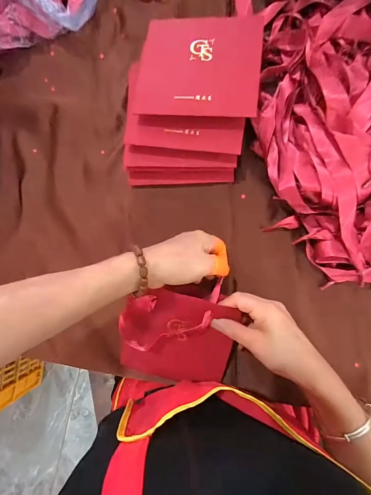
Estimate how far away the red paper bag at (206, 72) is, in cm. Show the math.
Endpoints: (139, 66), (261, 66)
Actual span ≈ 14.2 cm
Span in pixels = 261 − 139 = 122 px
Focal length ≈ 270 px
Depth = focal length × actual span ÷ span in pixels = 270 × 14.2 ÷ 122 = 31.4 cm
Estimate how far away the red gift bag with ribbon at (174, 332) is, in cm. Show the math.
Endpoints: (119, 320), (242, 320)
Actual span ≈ 15.0 cm
Span in pixels = 242 − 119 = 123 px
Depth = focal length × actual span ÷ span in pixels = 270 × 15.0 ÷ 123 = 32.9 cm
